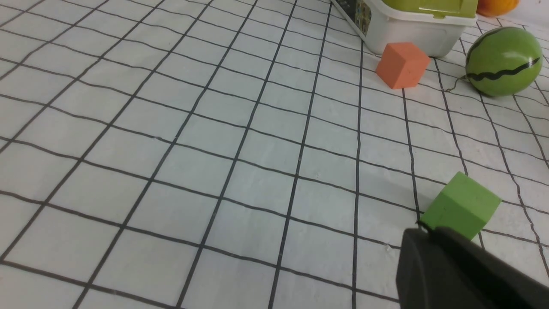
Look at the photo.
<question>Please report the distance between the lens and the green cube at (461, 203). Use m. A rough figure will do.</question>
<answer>0.26</answer>
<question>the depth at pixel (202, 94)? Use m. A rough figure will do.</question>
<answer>0.34</answer>
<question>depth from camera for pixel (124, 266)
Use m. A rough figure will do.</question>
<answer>0.21</answer>
